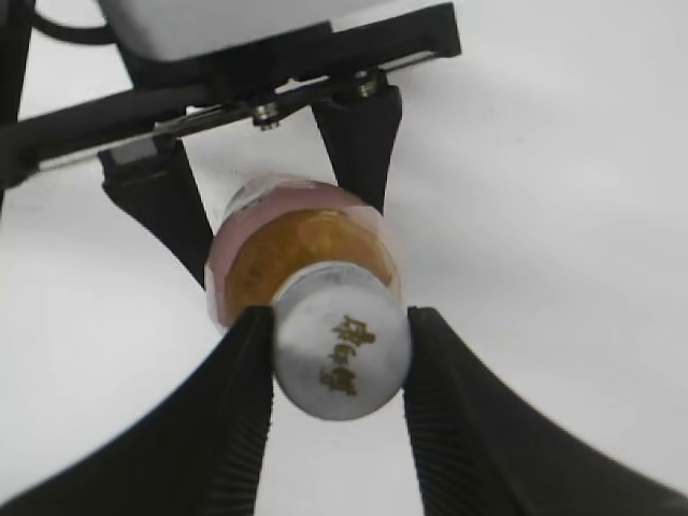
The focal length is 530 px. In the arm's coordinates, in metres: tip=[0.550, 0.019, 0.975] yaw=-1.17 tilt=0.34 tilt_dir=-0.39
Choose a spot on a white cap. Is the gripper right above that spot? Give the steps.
White cap: pixel (341, 361)
Going straight down, the gripper lands at: (341, 348)
Error right in the image ~ -0.003 m
Error up in the image ~ 0.001 m
Image right, in the arm's axes = (cos(yaw), sin(yaw)) = (cos(-1.17), sin(-1.17)) = (0.390, -0.921)
Image up, in the arm's axes = (-sin(yaw), cos(yaw)) = (0.921, 0.390)
Move = error right * image right + error up * image up = -0.003 * (0.390, -0.921) + 0.001 * (0.921, 0.390) = (0.000, 0.003) m
Goal = tip + move = (0.550, 0.019) + (0.000, 0.003) = (0.550, 0.022) m
Distance to move = sqrt(0.000**2 + 0.003**2) = 0.003 m
Lined up (within 0.02 m)? 0.003 < 0.02, so yes
